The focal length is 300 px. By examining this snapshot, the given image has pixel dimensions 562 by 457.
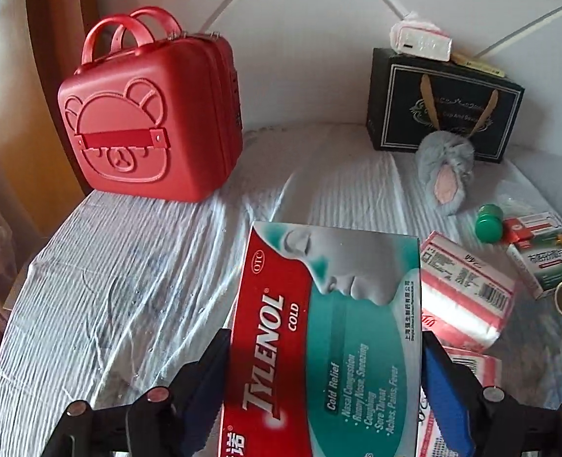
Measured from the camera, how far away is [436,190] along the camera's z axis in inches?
15.38

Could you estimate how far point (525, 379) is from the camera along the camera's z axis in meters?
0.202

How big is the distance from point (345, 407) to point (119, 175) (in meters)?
0.457

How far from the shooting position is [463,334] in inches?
8.92

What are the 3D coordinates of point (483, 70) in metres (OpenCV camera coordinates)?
(0.343, -0.295, 0.391)

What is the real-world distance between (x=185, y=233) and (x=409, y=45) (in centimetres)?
44.6

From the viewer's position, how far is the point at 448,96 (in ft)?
1.386

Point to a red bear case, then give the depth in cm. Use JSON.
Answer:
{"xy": [146, 119], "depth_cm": 33.4}

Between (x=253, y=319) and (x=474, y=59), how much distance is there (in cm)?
61.6

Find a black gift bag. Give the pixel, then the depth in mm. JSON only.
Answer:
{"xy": [441, 104], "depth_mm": 435}

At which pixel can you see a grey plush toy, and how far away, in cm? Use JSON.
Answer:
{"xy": [447, 168], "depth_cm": 38.9}

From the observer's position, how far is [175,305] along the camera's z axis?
1.035ft

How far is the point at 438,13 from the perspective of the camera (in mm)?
418

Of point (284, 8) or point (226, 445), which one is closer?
point (226, 445)

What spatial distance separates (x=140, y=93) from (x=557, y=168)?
0.852 meters

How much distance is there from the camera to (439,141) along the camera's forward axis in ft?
1.355

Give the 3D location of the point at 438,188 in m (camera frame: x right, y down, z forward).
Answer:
(0.223, -0.061, 0.388)

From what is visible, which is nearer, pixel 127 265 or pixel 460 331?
pixel 460 331

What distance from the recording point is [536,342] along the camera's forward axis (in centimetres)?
22.8

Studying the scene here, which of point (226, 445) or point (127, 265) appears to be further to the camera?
point (127, 265)
